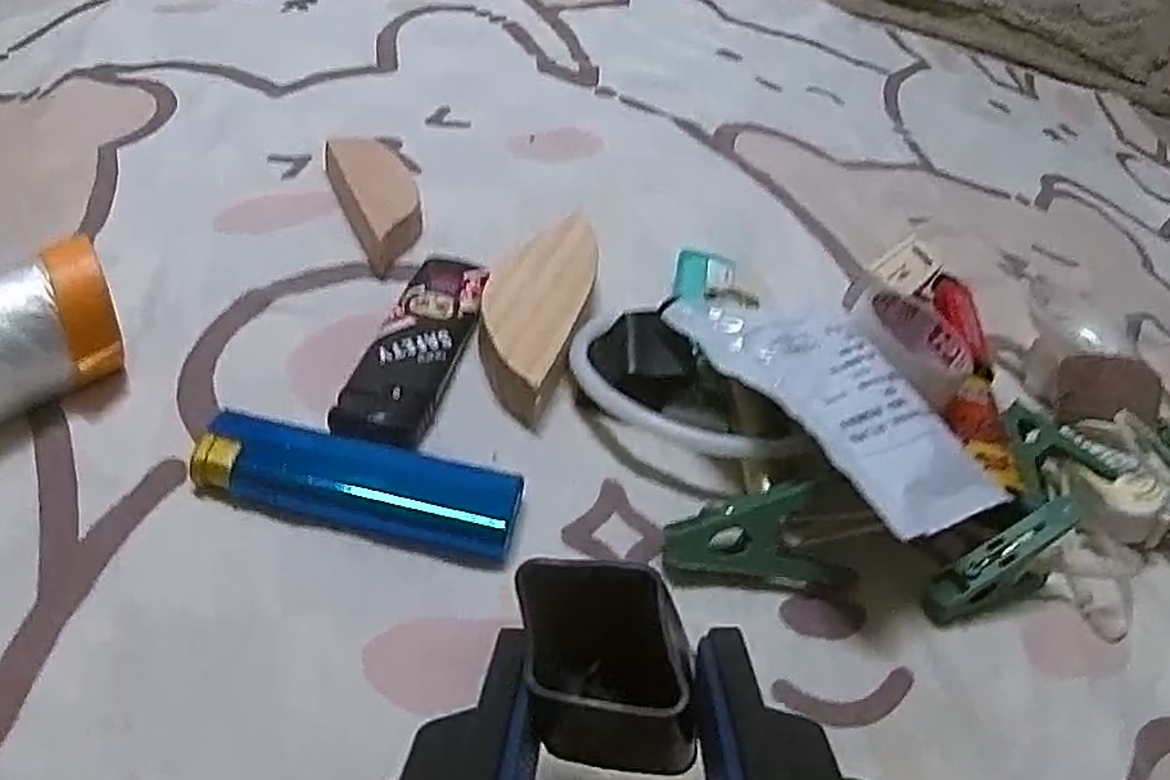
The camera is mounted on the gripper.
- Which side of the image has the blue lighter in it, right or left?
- Left.
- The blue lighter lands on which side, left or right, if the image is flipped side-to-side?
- Right.
